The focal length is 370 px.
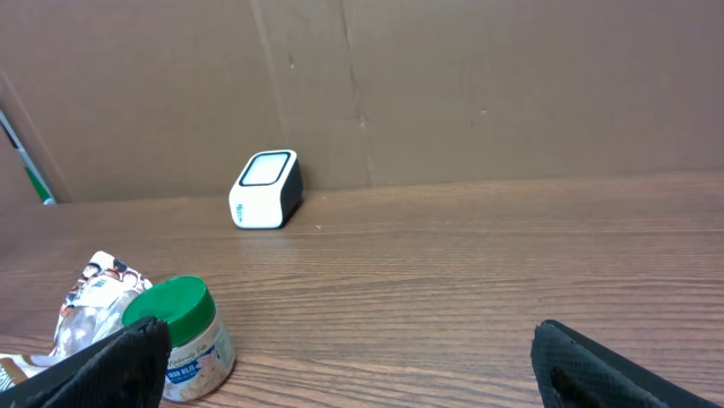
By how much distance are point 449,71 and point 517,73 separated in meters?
0.10

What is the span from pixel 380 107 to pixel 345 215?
7.30 inches

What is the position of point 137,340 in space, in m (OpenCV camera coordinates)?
(-0.050, 0.031, 0.083)

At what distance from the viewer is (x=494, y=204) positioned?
1.733 feet

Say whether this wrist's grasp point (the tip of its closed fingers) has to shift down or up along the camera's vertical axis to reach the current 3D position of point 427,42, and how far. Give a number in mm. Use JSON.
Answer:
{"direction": "up", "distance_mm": 268}

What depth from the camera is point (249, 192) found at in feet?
1.84

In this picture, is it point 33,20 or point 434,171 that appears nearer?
point 434,171

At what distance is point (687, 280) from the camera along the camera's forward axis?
339 millimetres

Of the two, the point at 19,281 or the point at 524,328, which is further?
the point at 19,281

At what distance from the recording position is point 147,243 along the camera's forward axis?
0.59m

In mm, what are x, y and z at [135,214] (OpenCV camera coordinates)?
(-443, 24, 723)

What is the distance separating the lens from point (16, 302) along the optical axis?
0.49 m

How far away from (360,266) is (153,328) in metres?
0.36

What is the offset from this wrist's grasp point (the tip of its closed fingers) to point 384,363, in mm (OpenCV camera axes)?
(22, 102, 217)

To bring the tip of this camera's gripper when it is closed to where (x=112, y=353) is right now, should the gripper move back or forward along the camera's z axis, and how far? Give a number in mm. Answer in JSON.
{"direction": "back", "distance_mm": 20}

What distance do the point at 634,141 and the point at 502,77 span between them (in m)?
0.21

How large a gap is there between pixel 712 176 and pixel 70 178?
1.24 m

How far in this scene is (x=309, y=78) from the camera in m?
0.60

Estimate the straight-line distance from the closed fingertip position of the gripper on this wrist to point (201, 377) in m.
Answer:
0.27

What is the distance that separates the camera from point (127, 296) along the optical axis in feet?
1.27

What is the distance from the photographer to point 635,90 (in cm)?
49.5

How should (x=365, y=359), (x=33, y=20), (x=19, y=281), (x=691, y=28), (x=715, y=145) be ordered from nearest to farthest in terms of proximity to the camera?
(x=365, y=359)
(x=691, y=28)
(x=715, y=145)
(x=19, y=281)
(x=33, y=20)

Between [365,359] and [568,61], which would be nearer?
[365,359]

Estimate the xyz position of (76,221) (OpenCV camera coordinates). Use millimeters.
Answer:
(-578, 39, 744)

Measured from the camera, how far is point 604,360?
70mm

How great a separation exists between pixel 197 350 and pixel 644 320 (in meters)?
0.37

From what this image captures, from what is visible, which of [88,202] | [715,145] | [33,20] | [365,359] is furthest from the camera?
[88,202]
